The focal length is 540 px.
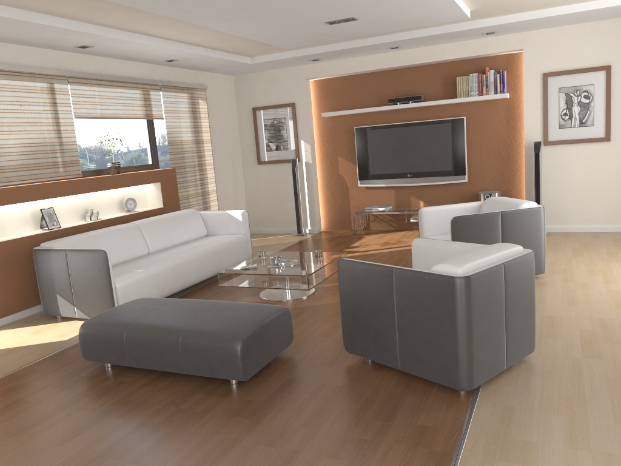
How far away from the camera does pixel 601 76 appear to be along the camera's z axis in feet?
20.9

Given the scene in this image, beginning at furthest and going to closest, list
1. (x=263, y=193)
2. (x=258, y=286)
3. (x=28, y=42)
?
(x=263, y=193), (x=28, y=42), (x=258, y=286)

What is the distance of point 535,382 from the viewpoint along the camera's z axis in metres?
2.91

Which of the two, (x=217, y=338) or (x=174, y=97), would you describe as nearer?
(x=217, y=338)

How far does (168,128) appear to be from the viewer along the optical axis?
7007 mm

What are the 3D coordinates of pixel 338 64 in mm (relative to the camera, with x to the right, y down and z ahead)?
(404, -2417, 7697)

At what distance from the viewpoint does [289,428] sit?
265 cm

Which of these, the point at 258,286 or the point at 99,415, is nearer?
the point at 99,415

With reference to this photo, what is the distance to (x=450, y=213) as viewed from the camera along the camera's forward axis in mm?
5334

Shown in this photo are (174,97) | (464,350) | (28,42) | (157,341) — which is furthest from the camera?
(174,97)

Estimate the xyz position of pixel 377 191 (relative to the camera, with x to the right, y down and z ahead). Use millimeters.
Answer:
(1005, -623, 8062)

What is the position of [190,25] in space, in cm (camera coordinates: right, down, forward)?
(-116, -201, 521)

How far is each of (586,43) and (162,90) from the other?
5.22 metres

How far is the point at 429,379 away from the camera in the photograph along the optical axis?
2932 mm

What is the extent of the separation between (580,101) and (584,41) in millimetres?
688

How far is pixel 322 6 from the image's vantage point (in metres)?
4.58

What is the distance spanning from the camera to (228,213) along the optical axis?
6.41 metres

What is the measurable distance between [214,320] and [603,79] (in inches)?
221

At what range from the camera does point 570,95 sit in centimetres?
656

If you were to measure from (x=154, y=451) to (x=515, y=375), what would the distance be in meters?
1.96

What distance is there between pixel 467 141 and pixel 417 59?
1312 millimetres

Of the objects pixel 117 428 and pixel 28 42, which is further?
pixel 28 42

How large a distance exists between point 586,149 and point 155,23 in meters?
5.17
